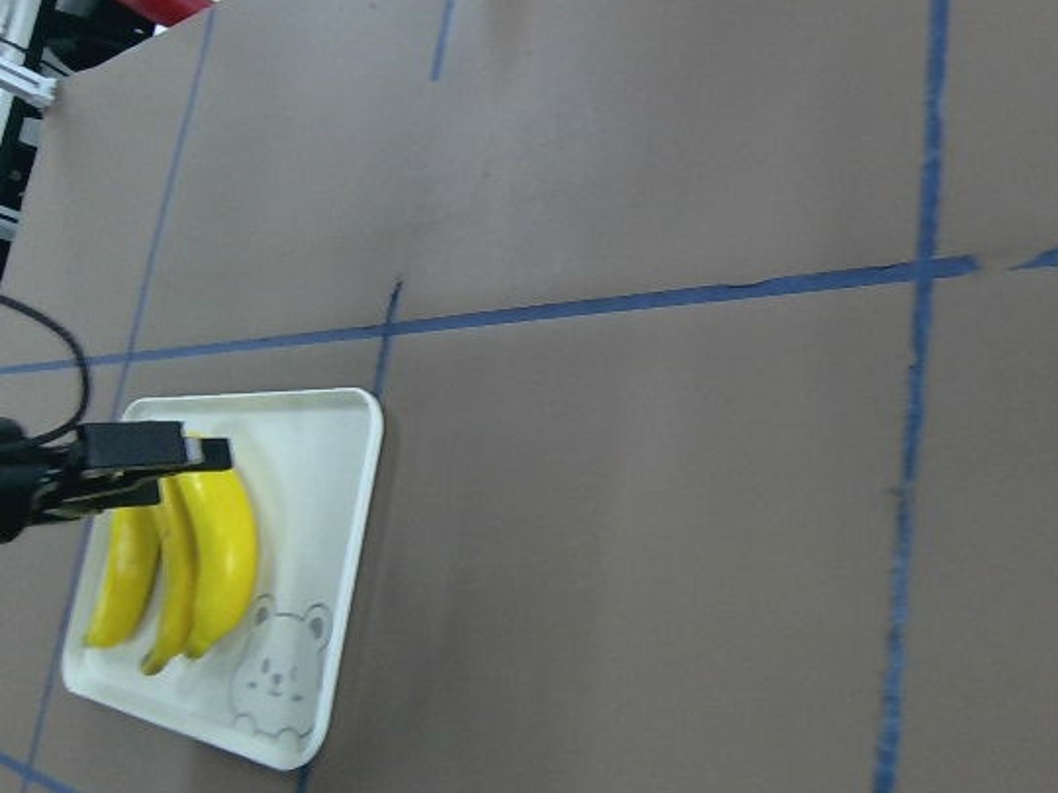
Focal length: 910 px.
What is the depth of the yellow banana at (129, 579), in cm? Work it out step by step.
Actual span ≈ 3.9 cm
Edge pixels: (106, 574), (152, 584)
Span in pixels = √((152 − 106)² + (584 − 574)²) = 47 px
Depth = focal length × actual span ÷ span in pixels = 910 × 3.9 ÷ 47 = 75.5 cm
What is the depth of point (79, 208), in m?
1.078
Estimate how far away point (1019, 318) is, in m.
0.409
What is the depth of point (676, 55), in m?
0.569
